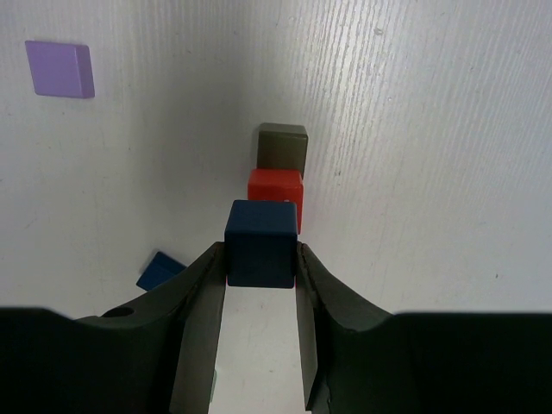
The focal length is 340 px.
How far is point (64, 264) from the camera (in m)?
0.27
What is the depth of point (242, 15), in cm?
19.6
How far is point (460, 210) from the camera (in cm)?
24.5
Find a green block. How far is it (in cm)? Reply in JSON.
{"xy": [282, 142], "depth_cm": 19.7}
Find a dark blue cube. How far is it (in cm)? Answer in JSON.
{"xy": [261, 228], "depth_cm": 13.8}
